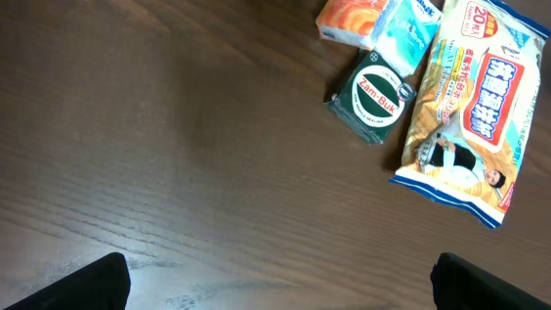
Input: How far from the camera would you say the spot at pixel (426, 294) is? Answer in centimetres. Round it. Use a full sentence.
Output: The spot at pixel (426, 294) is at a depth of 33 centimetres.
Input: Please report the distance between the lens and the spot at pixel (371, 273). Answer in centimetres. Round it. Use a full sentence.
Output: The depth of the spot at pixel (371, 273) is 31 centimetres.
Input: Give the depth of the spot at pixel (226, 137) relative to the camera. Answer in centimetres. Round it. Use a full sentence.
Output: Along the camera's viewing axis, the spot at pixel (226, 137) is 27 centimetres out.
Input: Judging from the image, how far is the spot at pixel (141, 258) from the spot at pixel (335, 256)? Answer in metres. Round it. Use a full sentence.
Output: As the crow flies, the spot at pixel (141, 258) to the spot at pixel (335, 256) is 0.17 metres.
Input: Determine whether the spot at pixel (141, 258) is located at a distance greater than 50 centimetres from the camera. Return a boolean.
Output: false
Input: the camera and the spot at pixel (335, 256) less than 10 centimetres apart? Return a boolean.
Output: false
